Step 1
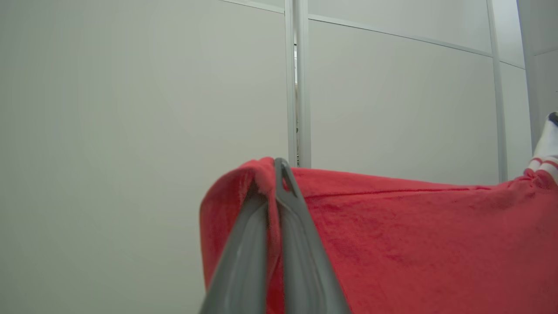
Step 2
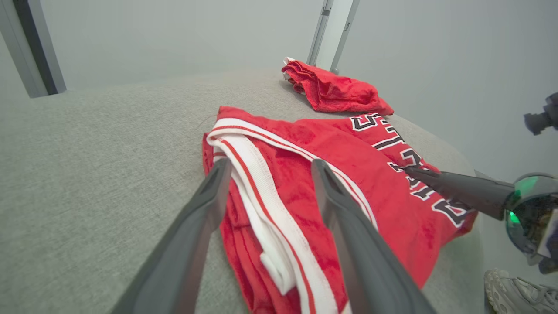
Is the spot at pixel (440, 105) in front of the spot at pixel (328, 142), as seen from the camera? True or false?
false

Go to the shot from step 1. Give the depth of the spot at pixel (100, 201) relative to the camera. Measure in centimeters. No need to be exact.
around 50 centimeters

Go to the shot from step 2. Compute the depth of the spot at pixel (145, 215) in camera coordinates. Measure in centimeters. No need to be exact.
around 14 centimeters

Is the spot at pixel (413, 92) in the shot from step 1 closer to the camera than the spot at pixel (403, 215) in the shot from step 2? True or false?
false

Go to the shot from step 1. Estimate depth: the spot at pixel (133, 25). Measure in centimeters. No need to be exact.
around 54 centimeters

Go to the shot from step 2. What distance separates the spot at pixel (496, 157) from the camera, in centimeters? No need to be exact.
around 82 centimeters

